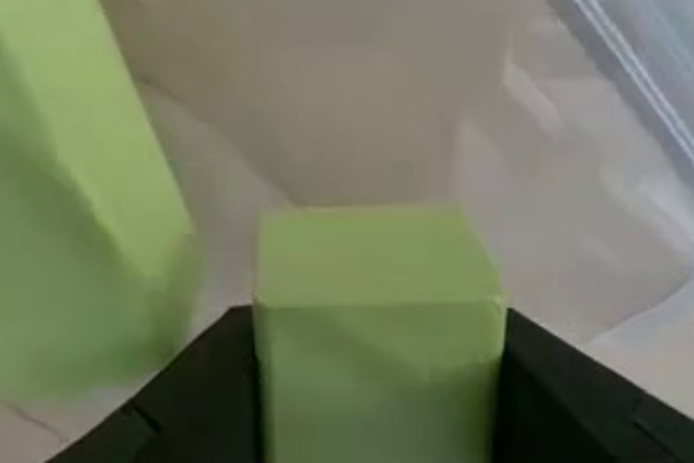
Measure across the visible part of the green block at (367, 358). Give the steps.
Real span ≈ 2.8 cm
Endpoints: (259, 362), (500, 355)
Span in the image = √((500 − 259)² + (362 − 355)²) = 241 px
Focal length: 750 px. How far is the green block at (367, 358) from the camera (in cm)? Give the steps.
Distance = focal length × real span ÷ span in the image = 750 × 2.8 ÷ 241 = 8.7 cm
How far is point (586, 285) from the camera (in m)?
0.142
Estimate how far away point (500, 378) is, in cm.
8.7
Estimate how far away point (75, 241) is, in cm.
9.2
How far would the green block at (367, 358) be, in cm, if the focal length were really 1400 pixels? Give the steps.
Distance = focal length × real span ÷ span in the image = 1400 × 2.8 ÷ 241 = 16.3 cm
